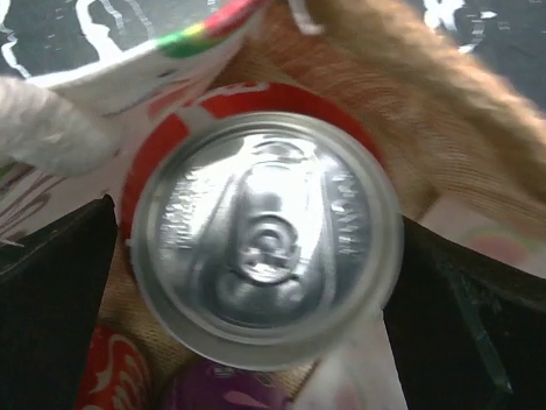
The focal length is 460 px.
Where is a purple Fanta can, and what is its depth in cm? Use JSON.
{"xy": [210, 397], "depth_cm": 19.1}
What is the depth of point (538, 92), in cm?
21.0
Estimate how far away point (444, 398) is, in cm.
9.1
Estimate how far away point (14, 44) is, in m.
0.193
